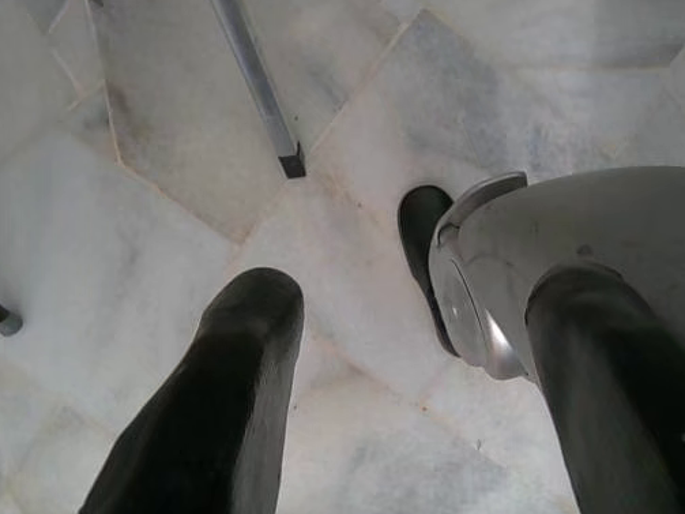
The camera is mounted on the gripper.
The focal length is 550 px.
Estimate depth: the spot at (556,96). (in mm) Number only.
565
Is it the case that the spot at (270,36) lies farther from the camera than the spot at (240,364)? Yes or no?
Yes
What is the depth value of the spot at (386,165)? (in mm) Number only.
590
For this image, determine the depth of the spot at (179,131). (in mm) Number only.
609
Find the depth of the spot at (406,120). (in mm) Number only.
584
